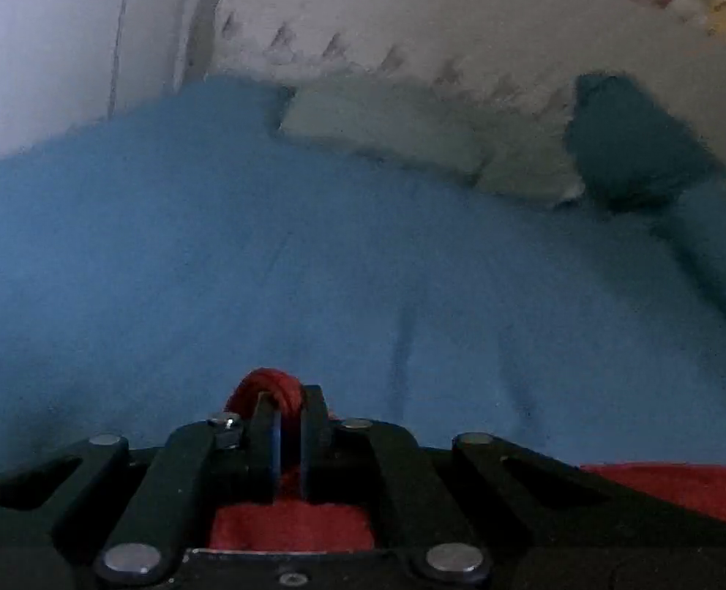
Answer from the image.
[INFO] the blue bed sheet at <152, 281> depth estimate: 49.1 cm
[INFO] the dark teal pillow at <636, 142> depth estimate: 127.5 cm
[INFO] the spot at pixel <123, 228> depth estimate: 56.5 cm
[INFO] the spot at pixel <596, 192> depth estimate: 128.4 cm
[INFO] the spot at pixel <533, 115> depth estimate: 143.4 cm
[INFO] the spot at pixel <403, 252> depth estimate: 69.7 cm
